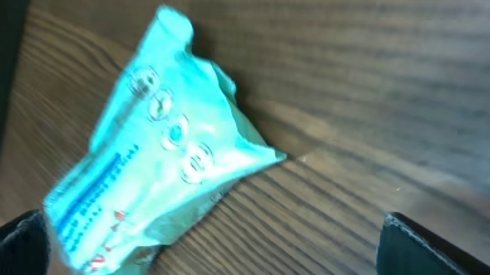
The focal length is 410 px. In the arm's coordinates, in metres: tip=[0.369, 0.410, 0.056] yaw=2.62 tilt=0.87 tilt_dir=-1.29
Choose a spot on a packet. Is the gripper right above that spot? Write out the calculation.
Packet: pixel (177, 144)
Where the gripper would land: (326, 204)
Offset right in the picture ≈ -0.040 m
Offset up in the picture ≈ 0.020 m
Picture right, in the arm's axes = (cos(yaw), sin(yaw)) = (cos(2.62), sin(2.62)) = (-0.867, 0.498)
Picture up, in the arm's axes = (-sin(yaw), cos(yaw)) = (-0.498, -0.867)
Move = offset right * picture right + offset up * picture up = -0.040 * (-0.867, 0.498) + 0.020 * (-0.498, -0.867) = (0.025, -0.037) m
New position = tip + move = (0.369, 0.410) + (0.025, -0.037) = (0.394, 0.373) m
Distance to move = sqrt(0.025^2 + (-0.037)^2) = 0.045 m
Lined up (within 0.02 m)? 0.045 >= 0.02, so no
